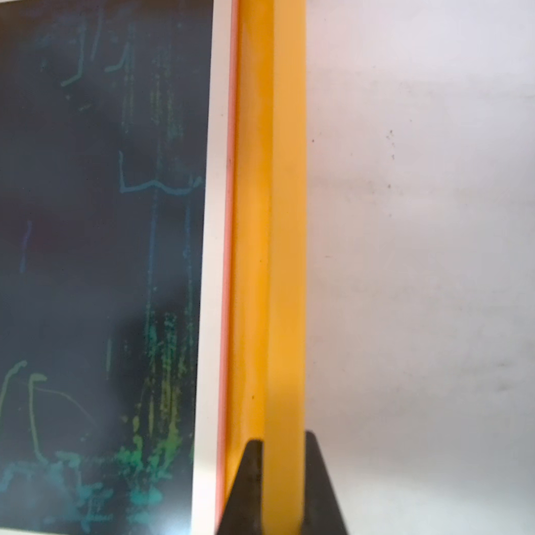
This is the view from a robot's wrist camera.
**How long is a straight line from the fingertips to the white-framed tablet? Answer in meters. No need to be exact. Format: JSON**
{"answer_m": 0.11}

